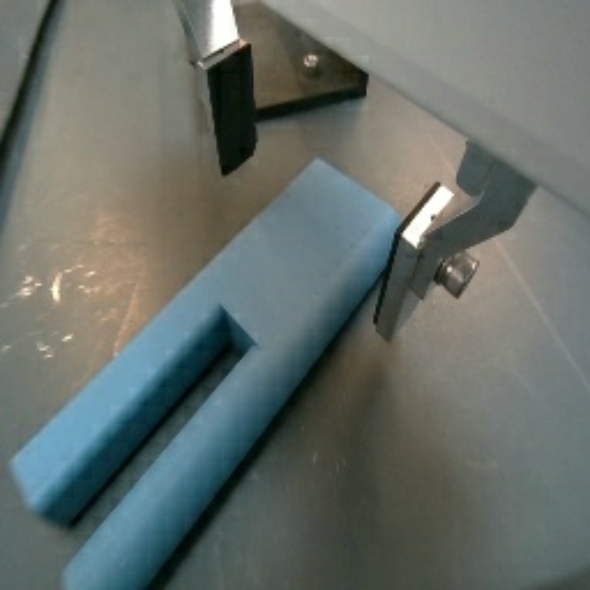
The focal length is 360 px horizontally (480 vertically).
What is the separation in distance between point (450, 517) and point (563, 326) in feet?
0.267

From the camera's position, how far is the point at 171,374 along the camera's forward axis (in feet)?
0.418

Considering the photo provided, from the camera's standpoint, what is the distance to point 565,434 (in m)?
0.126

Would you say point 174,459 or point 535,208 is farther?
point 535,208

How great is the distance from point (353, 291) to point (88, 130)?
195mm

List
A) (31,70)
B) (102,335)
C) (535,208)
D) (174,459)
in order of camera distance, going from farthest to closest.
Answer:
(31,70)
(535,208)
(102,335)
(174,459)

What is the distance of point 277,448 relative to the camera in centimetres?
12.9

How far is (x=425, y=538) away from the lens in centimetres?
11.3

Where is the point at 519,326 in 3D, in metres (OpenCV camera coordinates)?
(0.096, 0.010, 0.148)

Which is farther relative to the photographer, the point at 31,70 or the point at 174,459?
the point at 31,70

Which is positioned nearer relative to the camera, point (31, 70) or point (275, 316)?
point (275, 316)

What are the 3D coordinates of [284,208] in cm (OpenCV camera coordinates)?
(-0.2, -2.8, 15.8)

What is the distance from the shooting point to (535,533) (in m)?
0.112

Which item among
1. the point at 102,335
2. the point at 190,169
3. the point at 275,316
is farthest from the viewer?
the point at 190,169

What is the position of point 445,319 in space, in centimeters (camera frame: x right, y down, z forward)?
(6.7, 0.8, 15.1)

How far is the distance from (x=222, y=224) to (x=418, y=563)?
13.7cm

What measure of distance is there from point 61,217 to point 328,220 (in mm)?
145

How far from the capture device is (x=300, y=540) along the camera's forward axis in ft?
0.377

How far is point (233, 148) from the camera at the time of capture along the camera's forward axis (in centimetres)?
15.3

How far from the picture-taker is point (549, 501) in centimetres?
11.7

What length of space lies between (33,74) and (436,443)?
1.067 feet

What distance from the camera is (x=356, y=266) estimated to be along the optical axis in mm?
142

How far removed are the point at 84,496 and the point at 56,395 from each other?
42mm
